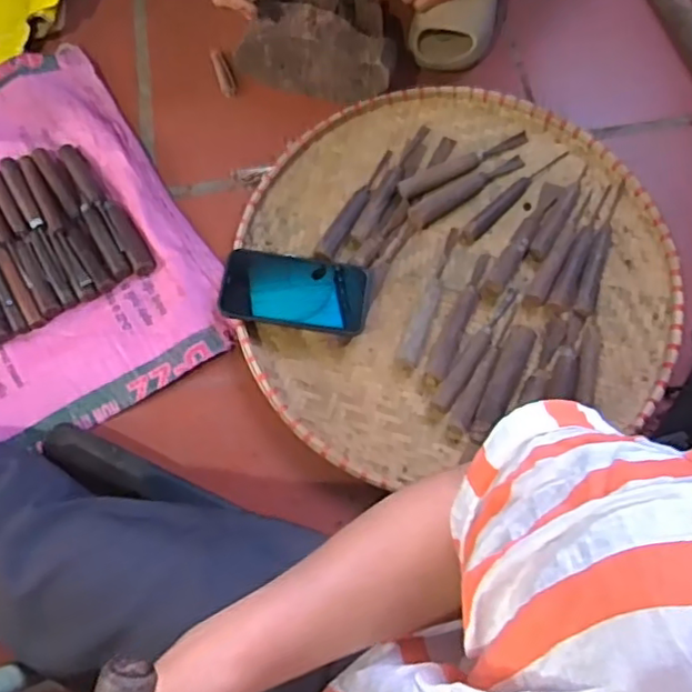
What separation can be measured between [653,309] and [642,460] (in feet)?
1.839

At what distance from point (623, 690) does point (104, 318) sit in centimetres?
68.1

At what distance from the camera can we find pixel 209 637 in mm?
311

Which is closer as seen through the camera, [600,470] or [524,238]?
[600,470]

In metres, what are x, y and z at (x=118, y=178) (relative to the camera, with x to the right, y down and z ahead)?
(-0.270, -0.205, 0.805)

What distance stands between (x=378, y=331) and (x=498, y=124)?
1.057 ft

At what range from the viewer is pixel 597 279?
74.5cm

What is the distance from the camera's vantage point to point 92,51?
0.894 meters

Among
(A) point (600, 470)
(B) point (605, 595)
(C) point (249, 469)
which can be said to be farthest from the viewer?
(C) point (249, 469)

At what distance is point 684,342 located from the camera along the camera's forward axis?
0.713 m

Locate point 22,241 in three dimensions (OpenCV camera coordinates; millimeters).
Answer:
(-368, -124, 783)

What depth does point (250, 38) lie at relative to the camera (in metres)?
0.804

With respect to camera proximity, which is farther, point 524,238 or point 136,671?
point 524,238

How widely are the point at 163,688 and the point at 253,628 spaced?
0.046 m

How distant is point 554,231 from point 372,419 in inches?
12.04

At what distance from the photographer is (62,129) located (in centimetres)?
83.6

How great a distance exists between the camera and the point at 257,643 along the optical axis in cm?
31.5

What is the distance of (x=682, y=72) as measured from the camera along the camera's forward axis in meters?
0.874

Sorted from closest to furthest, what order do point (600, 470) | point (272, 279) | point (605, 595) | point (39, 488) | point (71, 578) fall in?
point (605, 595) → point (600, 470) → point (71, 578) → point (39, 488) → point (272, 279)

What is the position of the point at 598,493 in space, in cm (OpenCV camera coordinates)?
(8.9, 5.0, 23.7)

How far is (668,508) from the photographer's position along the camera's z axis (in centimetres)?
20.3
